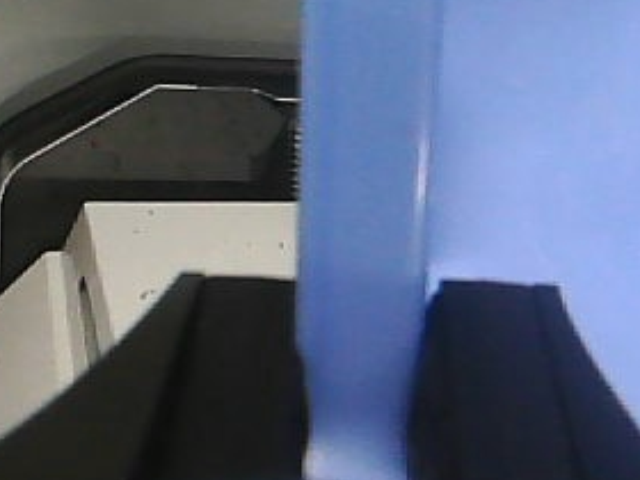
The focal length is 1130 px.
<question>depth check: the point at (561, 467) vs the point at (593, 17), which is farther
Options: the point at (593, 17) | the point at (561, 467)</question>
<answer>the point at (593, 17)</answer>
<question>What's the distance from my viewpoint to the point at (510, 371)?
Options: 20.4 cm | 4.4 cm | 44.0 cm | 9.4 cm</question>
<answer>9.4 cm</answer>
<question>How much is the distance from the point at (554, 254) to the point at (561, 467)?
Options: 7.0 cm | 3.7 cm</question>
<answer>7.0 cm</answer>
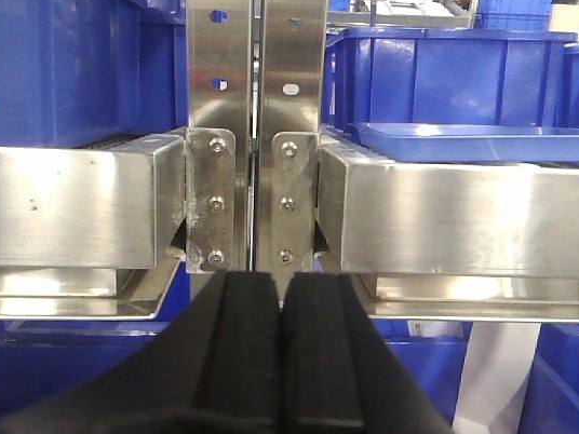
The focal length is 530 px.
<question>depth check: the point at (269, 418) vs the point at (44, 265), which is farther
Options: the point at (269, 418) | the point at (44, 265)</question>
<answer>the point at (44, 265)</answer>
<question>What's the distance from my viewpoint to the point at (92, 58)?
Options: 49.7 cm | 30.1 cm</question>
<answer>49.7 cm</answer>
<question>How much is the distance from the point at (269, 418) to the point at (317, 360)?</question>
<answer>1.4 cm.</answer>
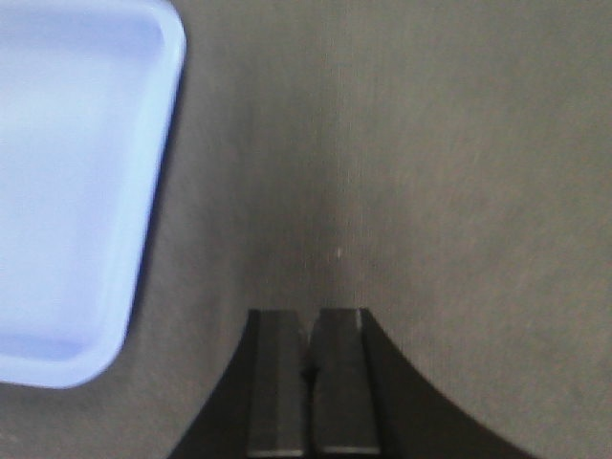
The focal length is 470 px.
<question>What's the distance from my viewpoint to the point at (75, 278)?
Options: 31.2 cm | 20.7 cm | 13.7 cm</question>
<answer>31.2 cm</answer>
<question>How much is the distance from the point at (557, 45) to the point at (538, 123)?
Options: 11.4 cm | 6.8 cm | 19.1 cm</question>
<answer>6.8 cm</answer>
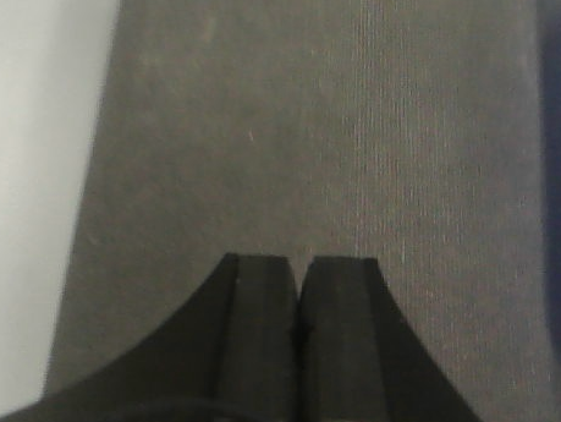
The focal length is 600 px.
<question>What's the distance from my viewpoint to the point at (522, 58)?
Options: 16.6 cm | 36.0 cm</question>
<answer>36.0 cm</answer>
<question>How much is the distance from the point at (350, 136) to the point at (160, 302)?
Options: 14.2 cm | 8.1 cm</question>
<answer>14.2 cm</answer>
